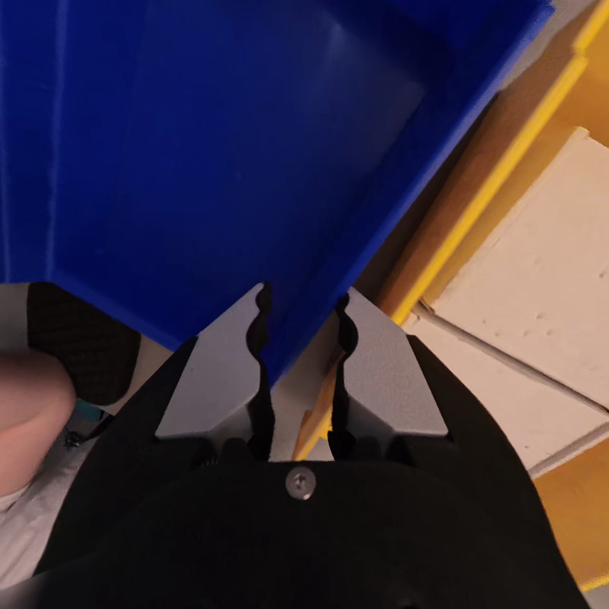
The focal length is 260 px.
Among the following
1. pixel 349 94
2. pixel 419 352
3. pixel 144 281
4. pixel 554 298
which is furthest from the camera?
pixel 144 281

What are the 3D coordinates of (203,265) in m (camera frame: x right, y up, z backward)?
(-0.092, 0.036, -0.234)

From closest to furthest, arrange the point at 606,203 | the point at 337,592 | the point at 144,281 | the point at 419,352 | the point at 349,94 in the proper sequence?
the point at 337,592, the point at 419,352, the point at 606,203, the point at 349,94, the point at 144,281

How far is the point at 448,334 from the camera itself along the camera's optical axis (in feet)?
0.547

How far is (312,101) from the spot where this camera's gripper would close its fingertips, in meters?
0.125

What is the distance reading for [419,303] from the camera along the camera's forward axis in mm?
173

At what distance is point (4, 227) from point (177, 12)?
18.1 centimetres

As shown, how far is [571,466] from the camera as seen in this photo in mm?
194

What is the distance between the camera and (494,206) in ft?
0.466

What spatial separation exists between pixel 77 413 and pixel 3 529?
332 mm

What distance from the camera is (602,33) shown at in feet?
0.324

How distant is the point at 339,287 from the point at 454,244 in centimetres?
4.9

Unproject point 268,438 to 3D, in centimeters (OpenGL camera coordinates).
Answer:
(-4.3, -16.2, -30.9)

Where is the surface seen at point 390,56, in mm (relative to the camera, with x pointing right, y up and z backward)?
(52, 152, -156)

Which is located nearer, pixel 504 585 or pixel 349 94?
pixel 504 585

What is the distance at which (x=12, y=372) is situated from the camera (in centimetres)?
27.1

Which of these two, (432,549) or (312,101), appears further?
(312,101)

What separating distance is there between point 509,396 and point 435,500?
0.177 metres

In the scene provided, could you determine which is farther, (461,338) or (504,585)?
(461,338)

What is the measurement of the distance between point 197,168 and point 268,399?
0.197 meters

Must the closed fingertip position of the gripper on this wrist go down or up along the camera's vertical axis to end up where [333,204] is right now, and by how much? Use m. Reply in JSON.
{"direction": "up", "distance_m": 0.063}

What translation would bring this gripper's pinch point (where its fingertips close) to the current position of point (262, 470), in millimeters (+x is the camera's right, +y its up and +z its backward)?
(-7, -47, 101)

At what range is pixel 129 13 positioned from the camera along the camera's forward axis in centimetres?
16.2

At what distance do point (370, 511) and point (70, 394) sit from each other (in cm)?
41.7

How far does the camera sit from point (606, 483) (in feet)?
0.574

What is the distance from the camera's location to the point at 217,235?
0.221 metres

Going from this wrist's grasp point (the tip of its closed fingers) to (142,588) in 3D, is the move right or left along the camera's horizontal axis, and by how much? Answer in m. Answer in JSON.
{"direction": "left", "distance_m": 0.023}
